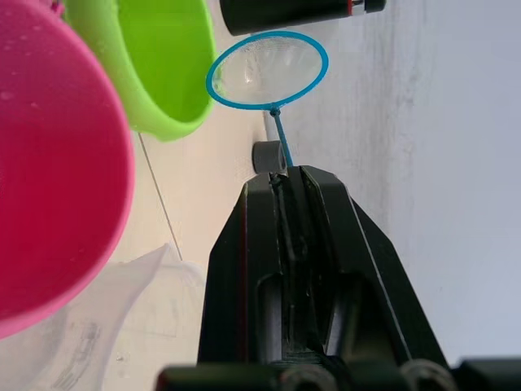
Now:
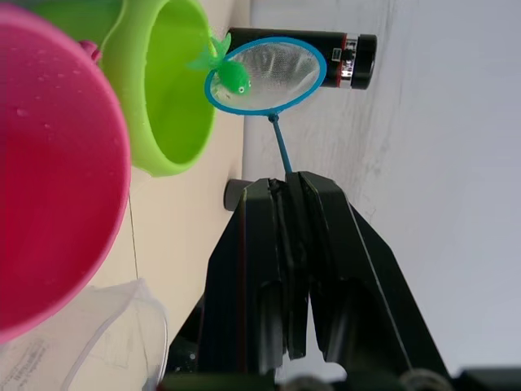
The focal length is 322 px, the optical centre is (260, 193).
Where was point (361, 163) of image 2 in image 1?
[391, 97]
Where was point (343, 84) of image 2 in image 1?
[355, 10]
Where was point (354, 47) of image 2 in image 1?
out of view
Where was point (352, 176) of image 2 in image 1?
[383, 113]
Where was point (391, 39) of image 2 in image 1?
out of view
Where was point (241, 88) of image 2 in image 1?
moved
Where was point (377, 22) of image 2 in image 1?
out of view
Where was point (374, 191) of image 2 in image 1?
[409, 126]
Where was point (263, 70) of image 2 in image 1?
moved
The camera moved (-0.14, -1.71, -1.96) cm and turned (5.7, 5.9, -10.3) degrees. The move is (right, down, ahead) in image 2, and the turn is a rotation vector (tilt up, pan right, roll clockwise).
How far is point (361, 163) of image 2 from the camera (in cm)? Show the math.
In image 1: (391, 97)
Lens distortion: small
Without the rotation = (391, 97) rotated by (-5.7, -5.9, 10.3) degrees = (363, 154)
Disparity in y = 154 − 163 = -9 px, too small to triangulate
Estimated depth ≈ 68.6 cm
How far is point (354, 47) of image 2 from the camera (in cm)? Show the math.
In image 1: out of view, so can't triangulate
Estimated depth ≈ 42.7 cm
